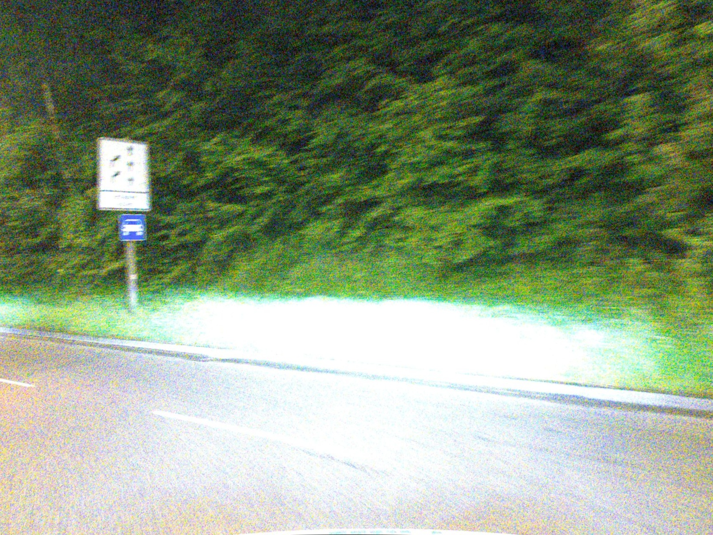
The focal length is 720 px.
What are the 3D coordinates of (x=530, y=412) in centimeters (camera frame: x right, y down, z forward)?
(184, 147, 766)

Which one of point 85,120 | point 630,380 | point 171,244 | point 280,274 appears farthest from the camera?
point 85,120

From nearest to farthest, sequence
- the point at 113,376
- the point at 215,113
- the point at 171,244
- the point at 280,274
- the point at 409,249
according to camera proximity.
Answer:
the point at 113,376, the point at 409,249, the point at 280,274, the point at 171,244, the point at 215,113

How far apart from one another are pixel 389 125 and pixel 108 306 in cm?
955

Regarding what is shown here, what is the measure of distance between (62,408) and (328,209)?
849 centimetres

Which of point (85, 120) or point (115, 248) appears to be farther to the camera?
point (85, 120)

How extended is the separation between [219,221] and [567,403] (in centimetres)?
1145

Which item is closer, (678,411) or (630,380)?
(678,411)

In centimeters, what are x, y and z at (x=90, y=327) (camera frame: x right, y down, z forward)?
(-608, 131, 1638)

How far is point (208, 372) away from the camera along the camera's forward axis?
36.7ft

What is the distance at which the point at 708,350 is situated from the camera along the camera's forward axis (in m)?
7.82

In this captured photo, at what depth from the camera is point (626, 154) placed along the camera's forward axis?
10781mm

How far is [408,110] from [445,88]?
2.63 feet

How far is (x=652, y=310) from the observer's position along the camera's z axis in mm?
9599

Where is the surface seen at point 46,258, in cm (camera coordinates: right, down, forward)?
(-1009, -26, 2329)

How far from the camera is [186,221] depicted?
18138 mm

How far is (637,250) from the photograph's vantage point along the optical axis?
11787 mm

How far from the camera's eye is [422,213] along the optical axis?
1339 cm

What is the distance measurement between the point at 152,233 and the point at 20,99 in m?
6.56

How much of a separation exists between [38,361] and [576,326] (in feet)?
30.2

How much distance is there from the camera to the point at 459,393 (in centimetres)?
894

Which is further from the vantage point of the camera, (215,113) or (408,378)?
(215,113)

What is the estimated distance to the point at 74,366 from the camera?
474 inches
